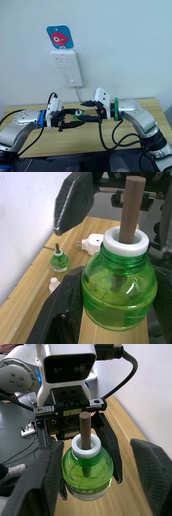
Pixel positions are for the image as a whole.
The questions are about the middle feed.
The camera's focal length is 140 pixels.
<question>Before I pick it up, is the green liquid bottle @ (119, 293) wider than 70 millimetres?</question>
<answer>No</answer>
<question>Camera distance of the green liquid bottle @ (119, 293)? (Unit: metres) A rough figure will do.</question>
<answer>~0.07 metres</answer>
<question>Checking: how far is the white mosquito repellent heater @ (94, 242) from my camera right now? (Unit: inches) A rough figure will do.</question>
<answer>~14 inches</answer>
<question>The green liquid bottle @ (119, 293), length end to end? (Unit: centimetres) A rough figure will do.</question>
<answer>~6 centimetres</answer>
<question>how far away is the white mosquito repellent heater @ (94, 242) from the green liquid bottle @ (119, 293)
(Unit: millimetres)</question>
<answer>~299 millimetres</answer>
